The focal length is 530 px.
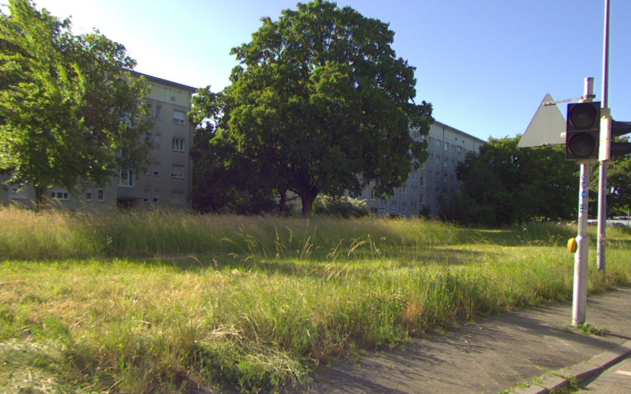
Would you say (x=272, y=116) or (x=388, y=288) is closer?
(x=388, y=288)

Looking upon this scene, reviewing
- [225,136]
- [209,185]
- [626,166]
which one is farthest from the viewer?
[626,166]

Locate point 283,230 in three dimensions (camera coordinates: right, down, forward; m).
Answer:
(-1.07, 1.03, 17.13)

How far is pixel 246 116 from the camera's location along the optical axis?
3204cm

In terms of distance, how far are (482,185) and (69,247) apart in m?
65.1

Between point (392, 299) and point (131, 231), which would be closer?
point (392, 299)

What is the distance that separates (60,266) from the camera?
31.1 feet

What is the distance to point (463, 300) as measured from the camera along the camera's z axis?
26.8 feet

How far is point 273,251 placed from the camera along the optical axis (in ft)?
49.5

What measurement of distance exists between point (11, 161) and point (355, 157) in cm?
2287

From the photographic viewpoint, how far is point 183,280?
787 centimetres

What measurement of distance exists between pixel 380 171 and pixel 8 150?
25.6 m

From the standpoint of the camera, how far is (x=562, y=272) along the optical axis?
1152 cm

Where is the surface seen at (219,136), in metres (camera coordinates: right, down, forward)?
(-6.16, -3.67, 33.52)

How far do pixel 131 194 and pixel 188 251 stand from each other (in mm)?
37520

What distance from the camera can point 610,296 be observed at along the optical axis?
10505mm

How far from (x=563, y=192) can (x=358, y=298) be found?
281 feet

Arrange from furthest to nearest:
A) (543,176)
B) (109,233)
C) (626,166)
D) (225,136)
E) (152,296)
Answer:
1. (543,176)
2. (626,166)
3. (225,136)
4. (109,233)
5. (152,296)

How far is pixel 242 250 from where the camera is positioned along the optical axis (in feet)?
48.4

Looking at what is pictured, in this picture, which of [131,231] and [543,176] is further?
[543,176]

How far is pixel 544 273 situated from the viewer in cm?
934

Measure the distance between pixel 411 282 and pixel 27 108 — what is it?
1223 centimetres

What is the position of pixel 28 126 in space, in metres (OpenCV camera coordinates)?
(-9.04, -2.15, 15.94)
